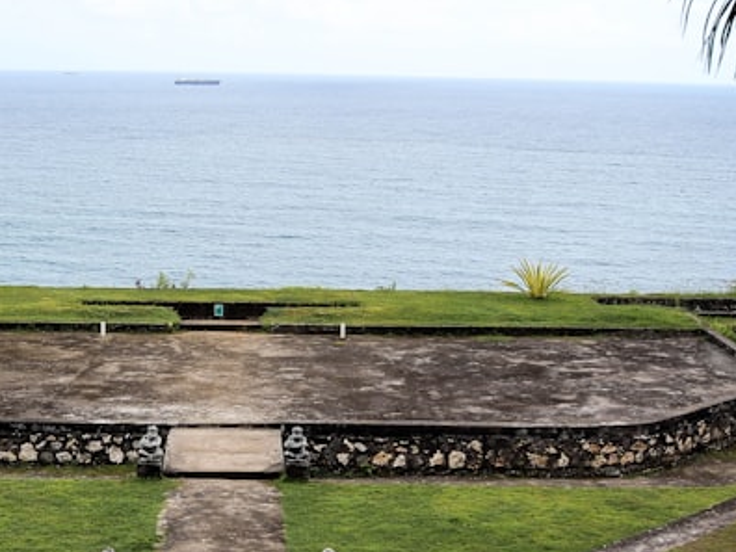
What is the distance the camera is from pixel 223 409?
1341cm

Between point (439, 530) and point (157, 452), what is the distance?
3.17 meters

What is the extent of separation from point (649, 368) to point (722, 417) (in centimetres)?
266

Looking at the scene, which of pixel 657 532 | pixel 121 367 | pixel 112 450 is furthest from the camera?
pixel 121 367

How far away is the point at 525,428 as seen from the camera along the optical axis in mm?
12519

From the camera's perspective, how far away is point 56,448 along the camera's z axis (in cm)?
1194

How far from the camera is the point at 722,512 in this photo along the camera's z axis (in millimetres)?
10395

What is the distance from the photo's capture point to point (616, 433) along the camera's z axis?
12781mm

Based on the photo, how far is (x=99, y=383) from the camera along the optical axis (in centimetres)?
1432

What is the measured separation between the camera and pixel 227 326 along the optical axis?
18.3 meters

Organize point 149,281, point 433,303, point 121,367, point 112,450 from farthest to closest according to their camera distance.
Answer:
point 149,281, point 433,303, point 121,367, point 112,450

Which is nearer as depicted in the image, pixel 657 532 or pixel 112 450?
pixel 657 532

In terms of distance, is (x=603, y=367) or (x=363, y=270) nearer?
(x=603, y=367)

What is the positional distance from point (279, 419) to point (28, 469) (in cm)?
284

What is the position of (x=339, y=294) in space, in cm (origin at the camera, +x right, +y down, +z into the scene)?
(-56, 36, 2182)

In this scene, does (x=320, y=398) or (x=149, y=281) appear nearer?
(x=320, y=398)

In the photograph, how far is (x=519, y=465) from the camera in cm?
1252

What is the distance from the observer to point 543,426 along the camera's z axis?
12.6 metres

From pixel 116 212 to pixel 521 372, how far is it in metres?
56.2

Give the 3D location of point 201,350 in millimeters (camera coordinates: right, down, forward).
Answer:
(-2416, 1078, 16622)

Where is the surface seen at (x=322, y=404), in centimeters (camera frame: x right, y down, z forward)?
(-54, 153, 1370)

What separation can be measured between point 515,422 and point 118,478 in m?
4.30

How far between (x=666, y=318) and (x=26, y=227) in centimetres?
4935
